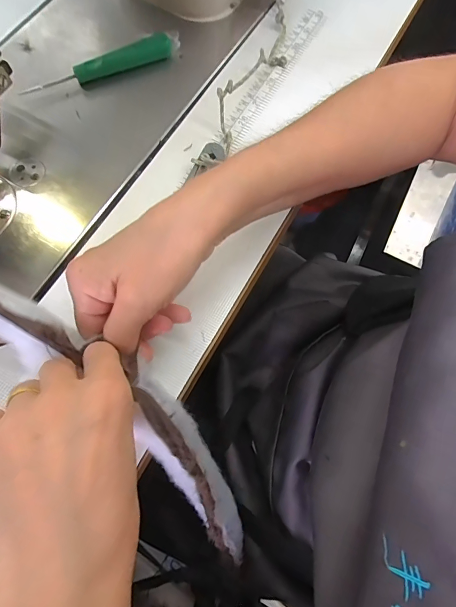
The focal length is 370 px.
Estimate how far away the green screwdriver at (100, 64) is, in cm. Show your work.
Edges: (19, 93), (178, 40)
True span parallel to the image plane ≈ 14.5 cm
Span in pixels = √((178 - 19)² + (93 - 40)²) = 168 px
Depth = focal length × true span / span in pixels = 370 × 14.5 / 168 = 31.9 cm
